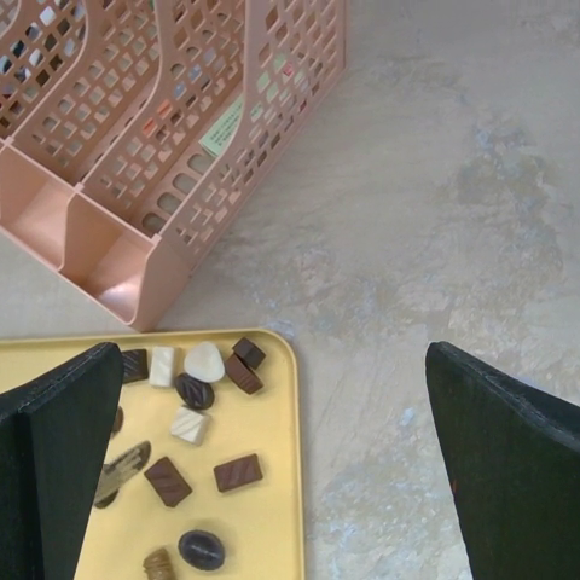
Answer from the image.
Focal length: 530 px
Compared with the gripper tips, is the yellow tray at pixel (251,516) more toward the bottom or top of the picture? bottom
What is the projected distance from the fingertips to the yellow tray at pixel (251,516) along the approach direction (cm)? roughly 4.0 cm
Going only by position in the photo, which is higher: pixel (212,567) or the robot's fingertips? the robot's fingertips
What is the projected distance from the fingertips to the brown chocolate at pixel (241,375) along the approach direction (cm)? roughly 13.0 cm
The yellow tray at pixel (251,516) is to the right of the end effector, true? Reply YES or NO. NO
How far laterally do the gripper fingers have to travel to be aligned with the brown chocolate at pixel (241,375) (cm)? 2.8 cm to the left
